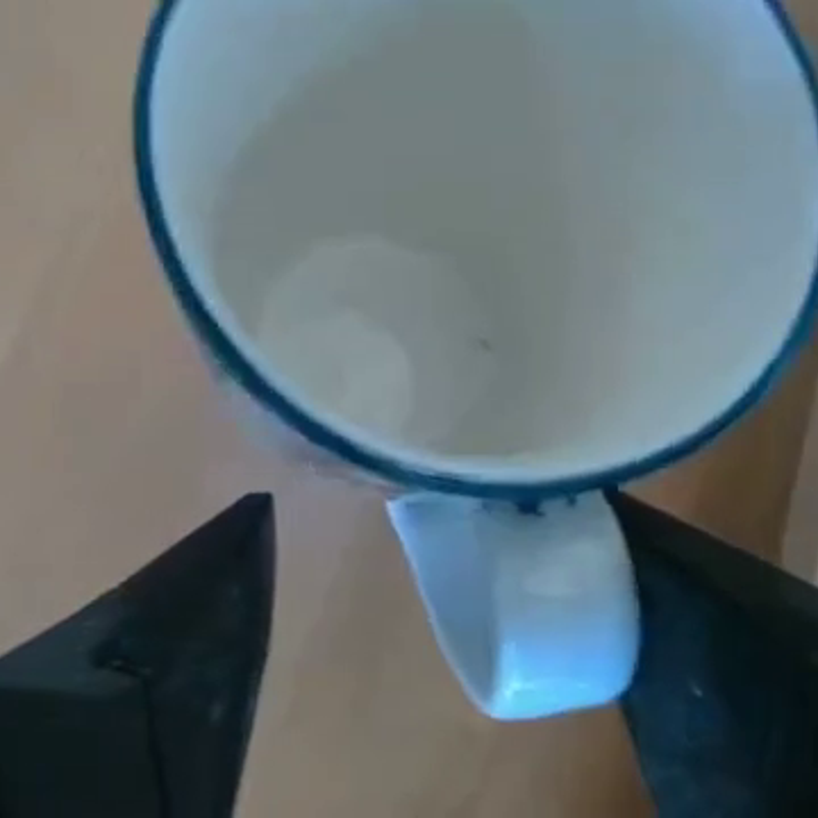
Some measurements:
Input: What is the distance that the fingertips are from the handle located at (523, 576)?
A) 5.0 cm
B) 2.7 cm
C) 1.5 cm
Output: B
